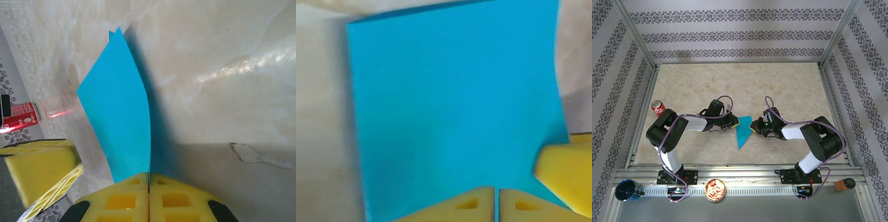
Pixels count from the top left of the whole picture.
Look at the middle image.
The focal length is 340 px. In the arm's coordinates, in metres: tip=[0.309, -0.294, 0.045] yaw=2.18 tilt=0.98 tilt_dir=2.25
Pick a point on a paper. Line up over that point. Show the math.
Paper: pixel (450, 105)
Going straight down, the gripper lands at: (430, 171)
Offset right in the picture ≈ 0.010 m
Offset up in the picture ≈ 0.019 m
Picture right, in the arm's axes = (cos(yaw), sin(yaw)) = (cos(2.18), sin(2.18)) = (-0.572, 0.820)
Picture up, in the arm's axes = (-sin(yaw), cos(yaw)) = (-0.820, -0.572)
Move = offset right × picture right + offset up × picture up = 0.010 × (-0.572, 0.820) + 0.019 × (-0.820, -0.572) = (-0.021, -0.003) m
Goal = tip + move = (0.309, -0.294) + (-0.021, -0.003) = (0.288, -0.297) m
Distance to move = √((-0.021)² + (-0.003)²) = 0.021 m
Lined up already (within 0.02 m)? 0.021 ≥ 0.02, so no
